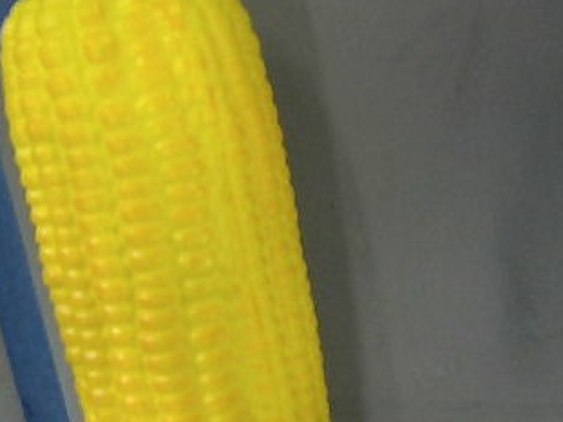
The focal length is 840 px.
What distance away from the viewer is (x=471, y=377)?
0.681 ft

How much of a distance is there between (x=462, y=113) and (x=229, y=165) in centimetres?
7.1

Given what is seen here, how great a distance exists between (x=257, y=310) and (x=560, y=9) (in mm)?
103

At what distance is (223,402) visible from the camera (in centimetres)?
15.6

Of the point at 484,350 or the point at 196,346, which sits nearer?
the point at 196,346

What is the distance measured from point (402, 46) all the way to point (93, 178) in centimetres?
8.4

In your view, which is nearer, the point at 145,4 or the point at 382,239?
the point at 145,4

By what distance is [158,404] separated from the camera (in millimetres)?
154

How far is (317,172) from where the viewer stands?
196 mm

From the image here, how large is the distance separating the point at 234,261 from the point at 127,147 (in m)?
0.029

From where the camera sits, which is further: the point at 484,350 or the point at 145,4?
the point at 484,350

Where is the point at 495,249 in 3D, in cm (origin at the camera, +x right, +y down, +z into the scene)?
(4.9, 0.9, 20.6)

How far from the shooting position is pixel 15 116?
153 mm

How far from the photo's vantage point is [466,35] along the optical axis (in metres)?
0.199

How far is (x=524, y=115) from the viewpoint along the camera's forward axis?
0.204m

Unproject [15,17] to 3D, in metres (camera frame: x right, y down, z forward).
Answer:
(-0.050, -0.037, 0.154)

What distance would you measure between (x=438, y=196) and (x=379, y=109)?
0.025m

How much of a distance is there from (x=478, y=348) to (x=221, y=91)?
0.096 meters

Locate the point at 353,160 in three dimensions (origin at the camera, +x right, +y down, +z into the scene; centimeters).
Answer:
(1.6, -1.2, 19.8)

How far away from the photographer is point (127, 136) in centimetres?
14.9

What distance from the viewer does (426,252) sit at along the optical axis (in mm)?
203
